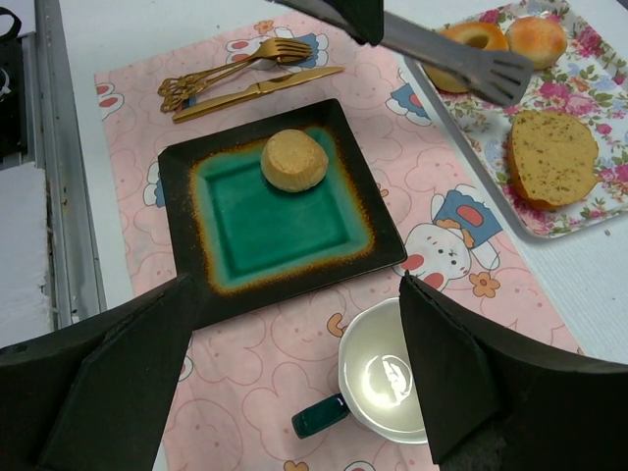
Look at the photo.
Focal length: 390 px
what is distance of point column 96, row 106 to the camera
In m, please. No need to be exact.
0.48 meters
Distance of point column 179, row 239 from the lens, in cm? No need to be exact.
37 centimeters
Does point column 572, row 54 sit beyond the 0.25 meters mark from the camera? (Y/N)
Y
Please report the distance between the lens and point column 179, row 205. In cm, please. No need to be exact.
39 centimeters
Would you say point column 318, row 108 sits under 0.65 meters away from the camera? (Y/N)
Y
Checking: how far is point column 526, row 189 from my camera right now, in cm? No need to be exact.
36 centimeters
